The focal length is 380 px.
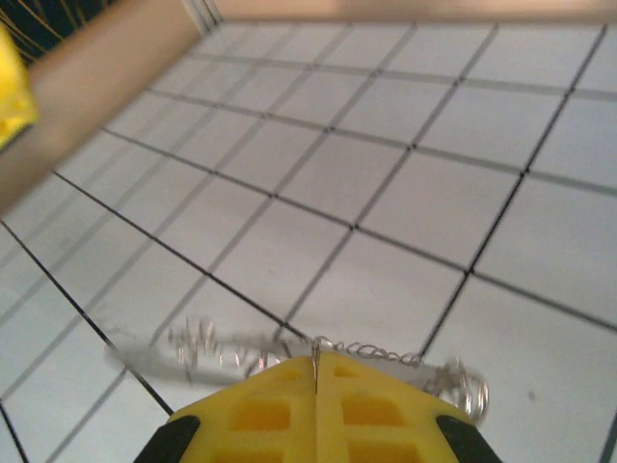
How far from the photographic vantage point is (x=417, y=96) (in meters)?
0.396

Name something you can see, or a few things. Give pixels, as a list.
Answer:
- keyring (241, 352)

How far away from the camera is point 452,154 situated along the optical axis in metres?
0.335

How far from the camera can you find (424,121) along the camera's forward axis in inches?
14.67

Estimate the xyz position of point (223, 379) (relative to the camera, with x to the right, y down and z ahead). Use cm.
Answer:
(-6.4, 10.8, 28.4)

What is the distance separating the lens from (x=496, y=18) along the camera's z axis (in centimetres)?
43.3

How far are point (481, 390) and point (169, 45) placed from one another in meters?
0.752

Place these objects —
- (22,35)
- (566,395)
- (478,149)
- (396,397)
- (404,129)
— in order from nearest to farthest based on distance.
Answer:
(396,397)
(566,395)
(478,149)
(404,129)
(22,35)

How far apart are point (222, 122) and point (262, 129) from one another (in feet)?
0.248

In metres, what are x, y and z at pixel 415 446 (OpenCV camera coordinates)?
(0.016, 0.032, 0.057)

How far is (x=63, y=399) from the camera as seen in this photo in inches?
12.72

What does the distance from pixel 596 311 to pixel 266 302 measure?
0.224 m

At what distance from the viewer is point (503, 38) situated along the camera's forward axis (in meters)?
0.405

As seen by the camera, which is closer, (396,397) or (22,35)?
(396,397)

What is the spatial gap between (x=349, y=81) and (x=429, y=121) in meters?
0.132

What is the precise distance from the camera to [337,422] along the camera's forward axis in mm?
62

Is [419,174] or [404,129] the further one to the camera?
[404,129]

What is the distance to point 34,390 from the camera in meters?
0.340
